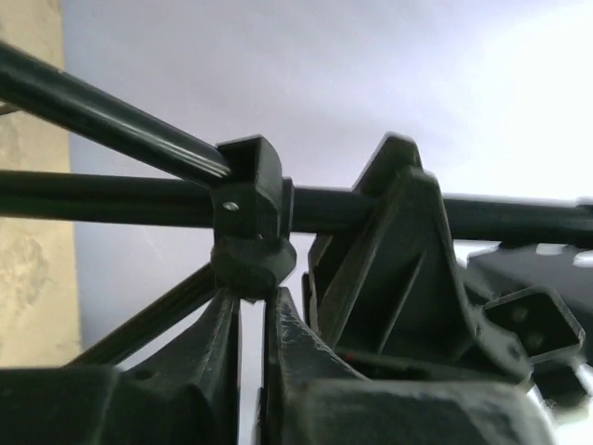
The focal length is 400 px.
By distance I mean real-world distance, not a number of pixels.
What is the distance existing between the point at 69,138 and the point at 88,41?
13.2 centimetres

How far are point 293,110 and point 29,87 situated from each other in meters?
0.478

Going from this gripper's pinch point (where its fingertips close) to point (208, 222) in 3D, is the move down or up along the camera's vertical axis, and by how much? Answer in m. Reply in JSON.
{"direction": "up", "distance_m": 0.027}

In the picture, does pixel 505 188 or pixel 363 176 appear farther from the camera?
pixel 505 188

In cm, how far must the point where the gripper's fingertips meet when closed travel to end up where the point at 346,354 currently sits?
5.0

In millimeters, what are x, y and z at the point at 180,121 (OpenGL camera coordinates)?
(-162, 140, -547)

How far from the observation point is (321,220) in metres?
0.155

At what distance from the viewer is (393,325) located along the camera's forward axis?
175mm

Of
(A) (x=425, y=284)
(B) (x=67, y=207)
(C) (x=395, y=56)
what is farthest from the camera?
(C) (x=395, y=56)

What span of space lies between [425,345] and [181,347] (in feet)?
0.424

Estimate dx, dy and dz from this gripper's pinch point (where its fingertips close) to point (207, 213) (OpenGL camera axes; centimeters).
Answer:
(-1.8, 3.0, 0.0)

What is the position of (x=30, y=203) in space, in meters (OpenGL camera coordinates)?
(-0.096, 0.007, -0.138)

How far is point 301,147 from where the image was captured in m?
0.564

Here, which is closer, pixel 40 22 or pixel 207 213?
pixel 207 213

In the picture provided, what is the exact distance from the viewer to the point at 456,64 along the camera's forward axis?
1.816 feet

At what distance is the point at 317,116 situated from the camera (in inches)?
21.92

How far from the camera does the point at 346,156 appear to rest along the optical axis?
1.873 feet

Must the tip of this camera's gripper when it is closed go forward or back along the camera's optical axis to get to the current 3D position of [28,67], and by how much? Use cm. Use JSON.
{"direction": "back", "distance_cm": 5.2}

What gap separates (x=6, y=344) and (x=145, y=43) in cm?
40.0

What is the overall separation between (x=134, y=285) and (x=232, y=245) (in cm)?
51.1

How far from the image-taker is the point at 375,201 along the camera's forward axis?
0.519 feet

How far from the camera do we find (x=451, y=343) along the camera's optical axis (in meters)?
0.177

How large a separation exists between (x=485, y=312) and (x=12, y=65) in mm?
249

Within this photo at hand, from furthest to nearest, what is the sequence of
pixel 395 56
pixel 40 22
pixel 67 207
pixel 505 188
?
pixel 505 188 → pixel 395 56 → pixel 40 22 → pixel 67 207

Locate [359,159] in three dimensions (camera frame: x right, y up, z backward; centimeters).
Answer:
(8.8, 8.9, -57.2)

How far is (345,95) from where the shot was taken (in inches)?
21.78

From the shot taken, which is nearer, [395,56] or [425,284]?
[425,284]
